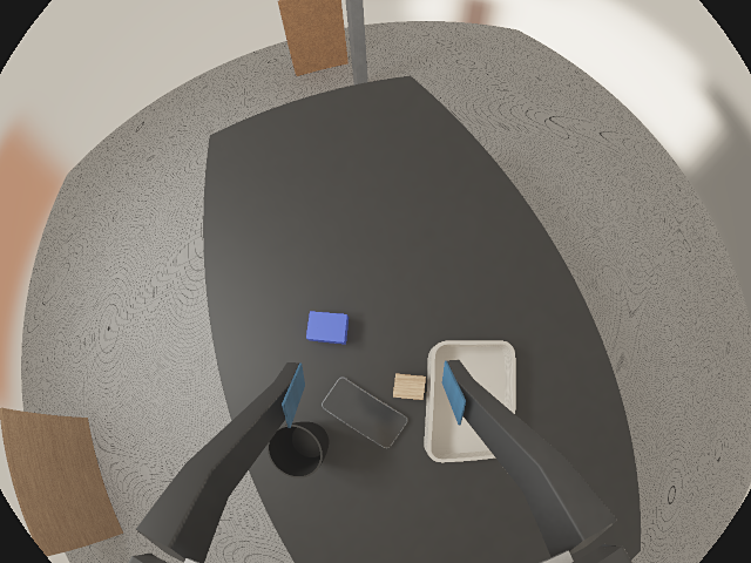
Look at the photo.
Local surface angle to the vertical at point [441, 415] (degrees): 90
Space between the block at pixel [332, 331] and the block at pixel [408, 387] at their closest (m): 0.105
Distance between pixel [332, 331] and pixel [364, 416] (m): 0.162
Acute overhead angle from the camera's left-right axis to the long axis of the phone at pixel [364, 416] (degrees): 33
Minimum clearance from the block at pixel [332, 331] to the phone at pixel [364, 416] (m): 0.061
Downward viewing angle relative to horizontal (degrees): 69
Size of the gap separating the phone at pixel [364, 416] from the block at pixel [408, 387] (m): 0.019
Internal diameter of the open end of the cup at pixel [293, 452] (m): 0.082
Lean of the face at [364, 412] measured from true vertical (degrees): 90
